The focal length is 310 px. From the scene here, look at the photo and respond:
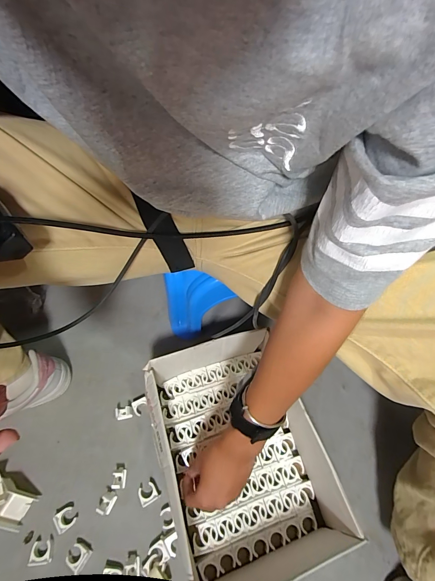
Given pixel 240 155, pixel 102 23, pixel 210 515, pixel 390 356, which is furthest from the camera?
pixel 210 515

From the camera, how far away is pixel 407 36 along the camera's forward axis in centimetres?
11.7

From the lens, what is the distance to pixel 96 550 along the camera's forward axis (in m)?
0.448

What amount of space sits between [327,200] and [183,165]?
118 mm

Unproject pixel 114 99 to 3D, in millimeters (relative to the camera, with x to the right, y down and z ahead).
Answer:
(-70, -129, 206)

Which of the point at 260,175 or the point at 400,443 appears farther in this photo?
the point at 400,443

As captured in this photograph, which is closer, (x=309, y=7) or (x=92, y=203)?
(x=309, y=7)

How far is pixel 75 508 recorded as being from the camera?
469 millimetres

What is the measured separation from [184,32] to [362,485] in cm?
62.4

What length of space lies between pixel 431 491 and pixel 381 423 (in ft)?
0.661

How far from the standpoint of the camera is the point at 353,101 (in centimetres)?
15.1

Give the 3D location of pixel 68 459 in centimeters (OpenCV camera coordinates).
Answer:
(-24.3, 27.6, 50.0)

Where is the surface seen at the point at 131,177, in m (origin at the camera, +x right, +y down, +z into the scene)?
(-0.067, -0.088, 0.237)

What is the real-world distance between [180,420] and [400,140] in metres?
0.483

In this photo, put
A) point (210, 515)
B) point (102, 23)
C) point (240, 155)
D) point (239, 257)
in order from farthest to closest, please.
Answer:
1. point (210, 515)
2. point (239, 257)
3. point (240, 155)
4. point (102, 23)

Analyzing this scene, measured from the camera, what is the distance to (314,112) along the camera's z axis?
0.177 m

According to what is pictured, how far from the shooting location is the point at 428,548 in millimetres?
357

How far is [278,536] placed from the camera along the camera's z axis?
449 mm

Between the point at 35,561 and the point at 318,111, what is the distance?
2.062 feet

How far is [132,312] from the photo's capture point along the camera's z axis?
636 mm

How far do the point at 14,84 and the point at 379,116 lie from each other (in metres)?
0.238

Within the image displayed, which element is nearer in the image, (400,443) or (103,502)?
(103,502)

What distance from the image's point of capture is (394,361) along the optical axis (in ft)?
1.003
